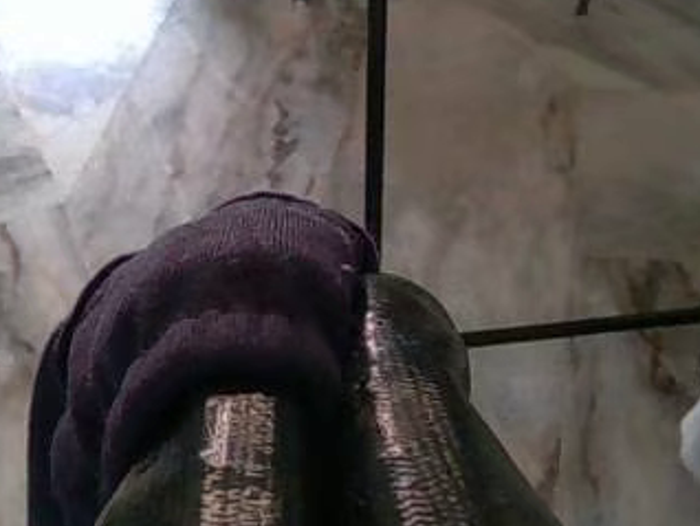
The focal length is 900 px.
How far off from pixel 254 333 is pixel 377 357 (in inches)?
0.40

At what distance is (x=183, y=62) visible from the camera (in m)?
1.238

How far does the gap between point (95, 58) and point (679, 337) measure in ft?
2.695

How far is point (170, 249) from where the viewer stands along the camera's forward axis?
78mm

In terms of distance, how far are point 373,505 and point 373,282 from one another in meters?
0.021

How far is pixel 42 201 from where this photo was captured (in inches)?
41.52

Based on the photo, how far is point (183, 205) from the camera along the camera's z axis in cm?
107.1

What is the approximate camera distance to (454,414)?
68mm

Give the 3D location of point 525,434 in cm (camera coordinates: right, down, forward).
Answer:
(17.2, 17.2, 91.9)

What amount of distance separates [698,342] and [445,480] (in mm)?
1018

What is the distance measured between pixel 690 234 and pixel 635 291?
0.120m

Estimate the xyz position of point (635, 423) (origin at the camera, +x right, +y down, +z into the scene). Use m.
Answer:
(0.284, 0.163, 0.942)

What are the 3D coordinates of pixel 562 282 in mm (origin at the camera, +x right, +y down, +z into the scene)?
(237, 24, 1048)

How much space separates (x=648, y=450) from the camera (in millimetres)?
924

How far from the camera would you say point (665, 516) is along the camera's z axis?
2.900ft

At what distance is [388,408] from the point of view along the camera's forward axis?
68 millimetres

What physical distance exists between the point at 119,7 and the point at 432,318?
4.369ft

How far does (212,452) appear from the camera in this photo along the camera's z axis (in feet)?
0.208
